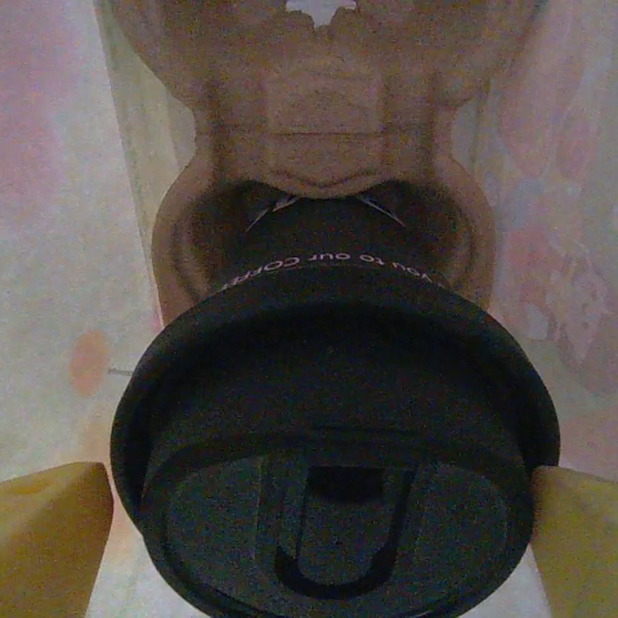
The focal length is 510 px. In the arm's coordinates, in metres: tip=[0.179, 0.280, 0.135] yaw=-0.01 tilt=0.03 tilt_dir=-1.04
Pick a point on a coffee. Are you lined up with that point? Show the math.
Coffee: pixel (336, 489)
Going straight down, the gripper lands at: (321, 489)
Gap right in the image ≈ 0.002 m
Gap up in the image ≈ 0.014 m
Image right, in the arm's axes = (cos(yaw), sin(yaw)) = (cos(-0.01), sin(-0.01)) = (1.000, -0.010)
Image up, in the arm's axes = (-sin(yaw), cos(yaw)) = (0.010, 1.000)
Move = gap right · image right + gap up · image up = 0.002 · (1.000, -0.010) + 0.014 · (0.010, 1.000) = (0.002, 0.014) m
Goal = tip + move = (0.179, 0.280) + (0.002, 0.014) = (0.181, 0.294) m
Distance to move = √(0.002² + 0.014²) = 0.014 m
Lined up (within 0.02 m)? 0.014 < 0.02, so yes
